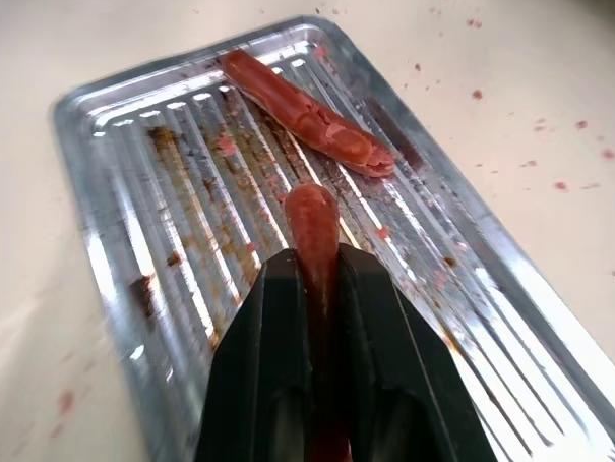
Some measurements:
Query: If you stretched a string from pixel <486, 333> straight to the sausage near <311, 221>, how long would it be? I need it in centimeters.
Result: 8.4 cm
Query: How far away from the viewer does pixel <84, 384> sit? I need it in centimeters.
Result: 12.7 cm
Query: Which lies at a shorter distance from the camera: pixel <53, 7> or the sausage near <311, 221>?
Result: The sausage near <311, 221>
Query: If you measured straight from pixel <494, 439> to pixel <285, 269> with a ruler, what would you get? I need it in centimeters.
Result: 8.9 cm
